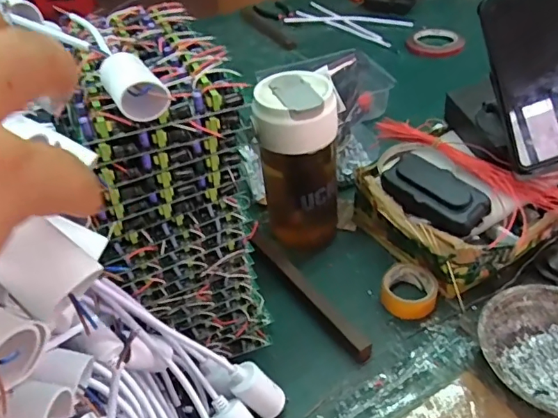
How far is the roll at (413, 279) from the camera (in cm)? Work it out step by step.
Opposite edges: (380, 291), (438, 291)
True size ~ 5.7 cm
Size in the image = 438 - 380 = 58 px
Focal length ~ 500 px
Depth = focal length * true size / size in the image = 500 * 5.7 / 58 = 49.1 cm
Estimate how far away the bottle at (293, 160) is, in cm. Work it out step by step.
Opposite edges: (296, 70), (295, 249)
True size ~ 19.0 cm
Size in the image = sqrt((296 - 295)**2 + (249 - 70)**2) = 179 px
Depth = focal length * true size / size in the image = 500 * 19.0 / 179 = 53.1 cm
